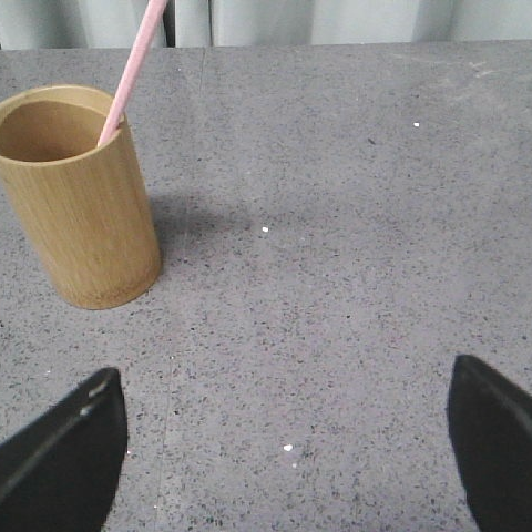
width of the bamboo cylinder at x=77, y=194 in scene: 7.5 cm
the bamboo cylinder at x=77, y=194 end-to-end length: 14.8 cm
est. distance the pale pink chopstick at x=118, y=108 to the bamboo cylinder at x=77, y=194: 5.3 cm
